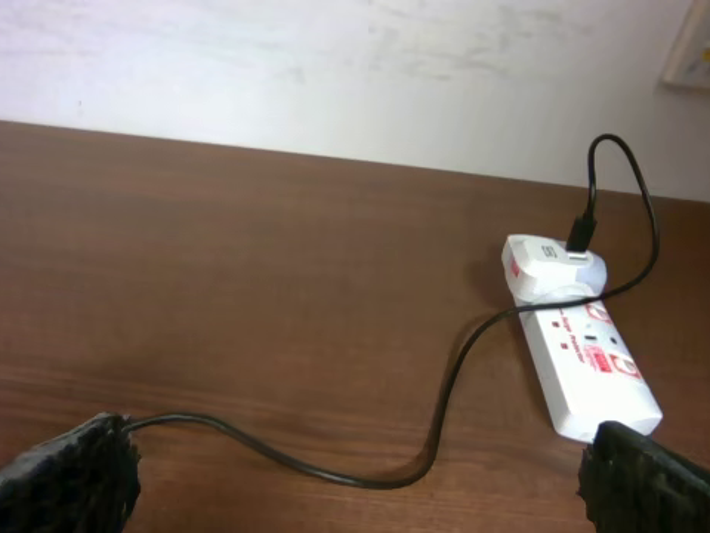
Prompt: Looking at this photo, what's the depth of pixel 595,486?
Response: 9.2 cm

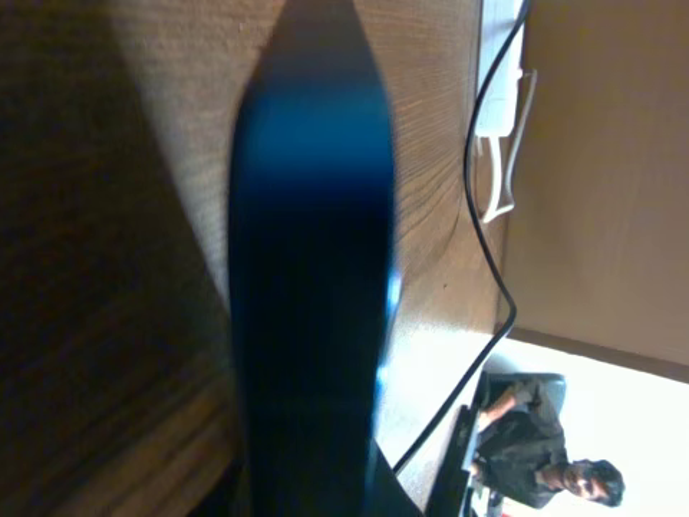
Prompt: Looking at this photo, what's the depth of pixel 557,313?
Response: 74.0 cm

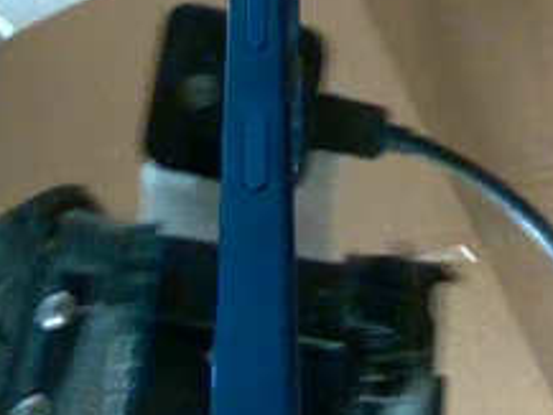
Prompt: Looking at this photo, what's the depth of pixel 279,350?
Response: 8.1 cm

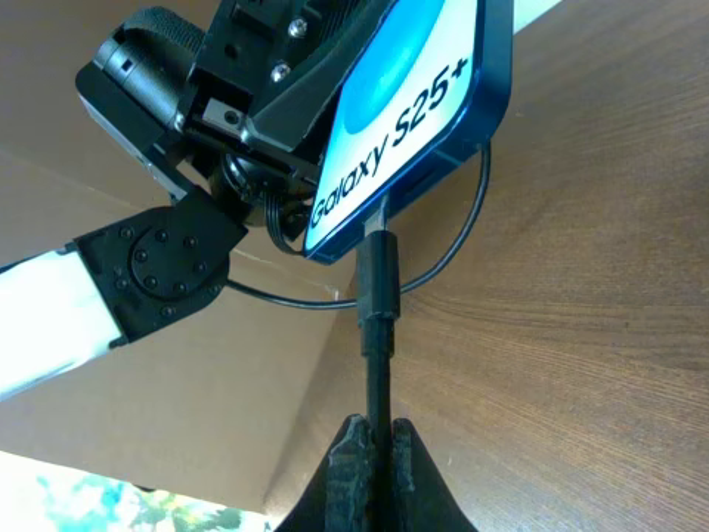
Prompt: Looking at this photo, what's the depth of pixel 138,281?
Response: 24.5 cm

